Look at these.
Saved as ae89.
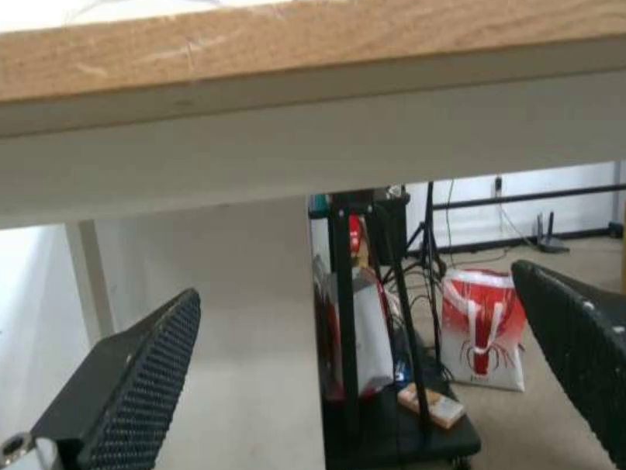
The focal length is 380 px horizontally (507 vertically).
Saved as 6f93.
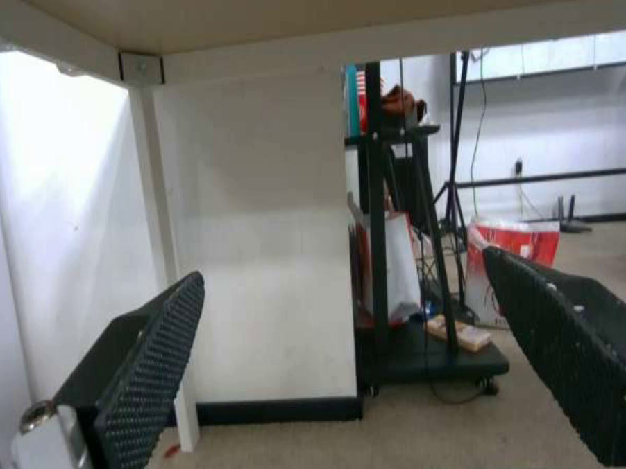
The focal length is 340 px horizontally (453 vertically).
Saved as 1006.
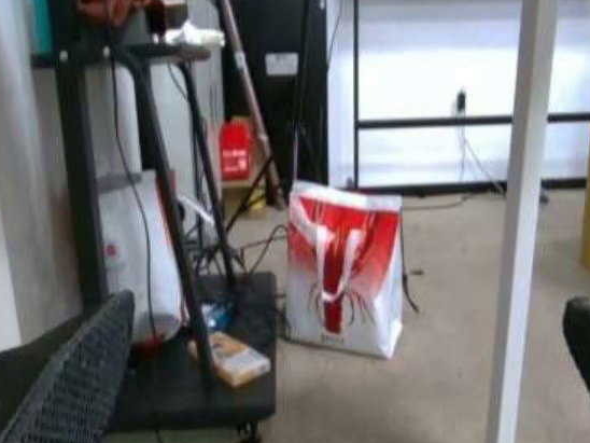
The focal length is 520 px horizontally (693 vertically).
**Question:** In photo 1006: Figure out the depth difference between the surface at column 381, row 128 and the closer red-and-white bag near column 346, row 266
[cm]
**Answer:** 146.5

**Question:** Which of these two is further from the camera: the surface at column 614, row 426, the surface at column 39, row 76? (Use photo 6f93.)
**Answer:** surface at column 39, row 76

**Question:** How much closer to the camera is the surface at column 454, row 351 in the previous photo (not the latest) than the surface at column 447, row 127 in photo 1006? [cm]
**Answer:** 179.3

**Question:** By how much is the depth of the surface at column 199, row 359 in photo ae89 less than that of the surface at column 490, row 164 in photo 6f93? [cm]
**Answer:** 196.2

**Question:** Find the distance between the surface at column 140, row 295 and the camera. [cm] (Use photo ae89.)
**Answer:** 87.8

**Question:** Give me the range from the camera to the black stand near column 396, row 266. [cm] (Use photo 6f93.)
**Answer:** 109.1

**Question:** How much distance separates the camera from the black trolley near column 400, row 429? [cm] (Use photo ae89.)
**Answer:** 108.6

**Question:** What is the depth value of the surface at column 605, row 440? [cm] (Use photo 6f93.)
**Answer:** 7.2

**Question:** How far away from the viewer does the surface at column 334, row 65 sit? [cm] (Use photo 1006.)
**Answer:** 290.9

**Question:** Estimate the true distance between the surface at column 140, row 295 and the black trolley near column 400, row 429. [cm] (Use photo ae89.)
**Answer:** 76.1

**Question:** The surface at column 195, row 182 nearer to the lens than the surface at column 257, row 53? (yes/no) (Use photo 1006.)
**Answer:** Yes.

